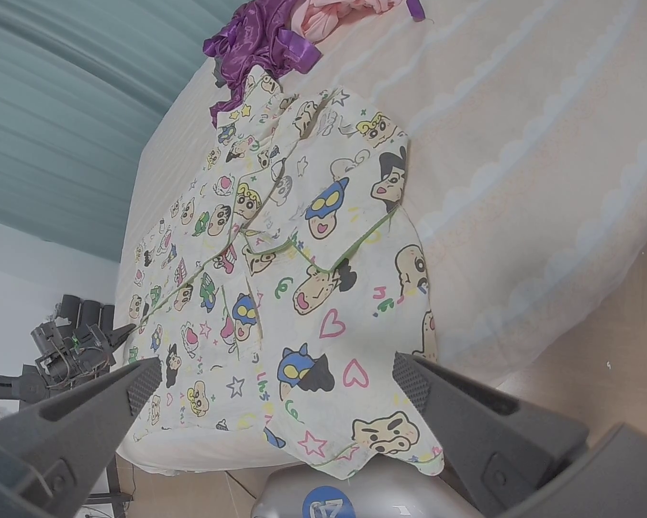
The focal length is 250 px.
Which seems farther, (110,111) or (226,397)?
(110,111)

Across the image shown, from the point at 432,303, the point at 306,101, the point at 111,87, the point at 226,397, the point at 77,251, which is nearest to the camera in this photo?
the point at 432,303

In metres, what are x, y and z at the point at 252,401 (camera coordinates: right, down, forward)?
(-0.061, 0.136, 0.211)

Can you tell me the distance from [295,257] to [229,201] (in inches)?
7.02

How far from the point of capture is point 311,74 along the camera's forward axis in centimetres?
32.2

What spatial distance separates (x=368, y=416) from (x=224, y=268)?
0.23 metres

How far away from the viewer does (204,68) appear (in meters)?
0.83

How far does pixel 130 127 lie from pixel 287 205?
66.21 inches

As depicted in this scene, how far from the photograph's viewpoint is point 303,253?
8.21 inches

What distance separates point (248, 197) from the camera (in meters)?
0.29

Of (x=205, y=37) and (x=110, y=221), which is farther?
(x=110, y=221)

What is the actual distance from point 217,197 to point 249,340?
0.801 feet

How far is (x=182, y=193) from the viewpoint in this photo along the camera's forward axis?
473mm

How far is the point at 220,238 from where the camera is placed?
0.31m

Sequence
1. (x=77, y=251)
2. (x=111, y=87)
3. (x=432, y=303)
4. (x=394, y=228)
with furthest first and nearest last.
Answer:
1. (x=77, y=251)
2. (x=111, y=87)
3. (x=394, y=228)
4. (x=432, y=303)

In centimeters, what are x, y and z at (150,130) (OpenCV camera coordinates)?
(-112.3, -85.1, 124.6)

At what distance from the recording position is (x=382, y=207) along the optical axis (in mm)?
185

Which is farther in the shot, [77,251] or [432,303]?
[77,251]

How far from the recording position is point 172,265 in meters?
0.39

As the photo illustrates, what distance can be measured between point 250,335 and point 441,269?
0.594 ft

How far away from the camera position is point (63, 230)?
1360 mm

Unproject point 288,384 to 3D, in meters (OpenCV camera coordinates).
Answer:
(-0.026, 0.106, 0.196)

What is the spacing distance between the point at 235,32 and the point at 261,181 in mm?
375
